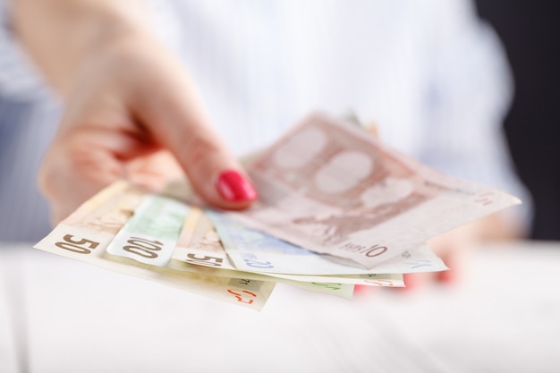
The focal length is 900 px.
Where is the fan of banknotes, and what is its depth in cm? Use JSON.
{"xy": [289, 224], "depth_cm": 36.3}
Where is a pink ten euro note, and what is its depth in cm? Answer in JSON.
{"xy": [356, 194], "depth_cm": 38.2}
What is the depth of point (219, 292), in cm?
29.2
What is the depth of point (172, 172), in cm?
42.6
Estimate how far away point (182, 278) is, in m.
0.298
